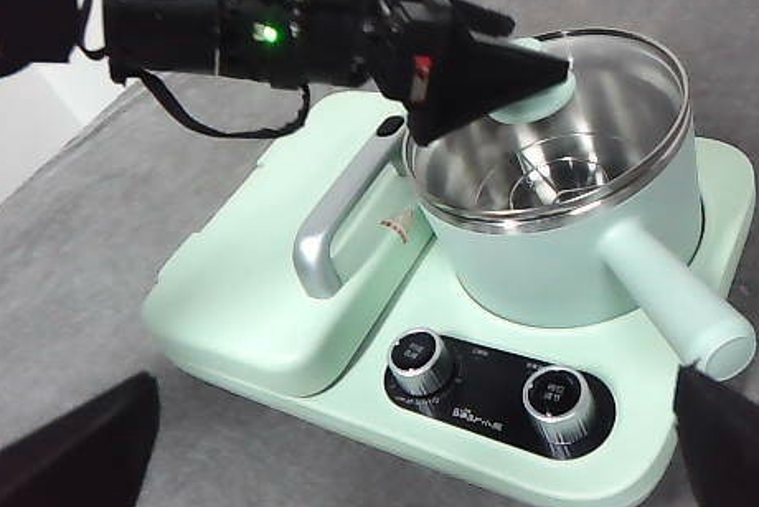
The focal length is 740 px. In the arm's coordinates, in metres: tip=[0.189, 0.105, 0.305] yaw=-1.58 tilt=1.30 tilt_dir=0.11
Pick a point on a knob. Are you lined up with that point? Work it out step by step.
Knob: pixel (419, 359)
Going straight down, the gripper lands: below the picture
Offset right in the picture ≈ -0.080 m
Offset up in the picture ≈ 0.195 m
Picture right, in the arm's axes = (cos(yaw), sin(yaw)) = (cos(-1.58), sin(-1.58)) = (-0.009, -1.000)
Picture up, in the arm's axes = (-sin(yaw), cos(yaw)) = (1.000, -0.009)
Move = offset right * picture right + offset up * picture up = -0.080 * (-0.009, -1.000) + 0.195 * (1.000, -0.009) = (0.196, 0.078) m
New position = tip + move = (0.189, 0.105) + (0.196, 0.078) = (0.385, 0.183) m
Distance to move = sqrt(0.196^2 + 0.078^2) = 0.211 m
Lined up (within 0.02 m)? 0.211 >= 0.02, so no
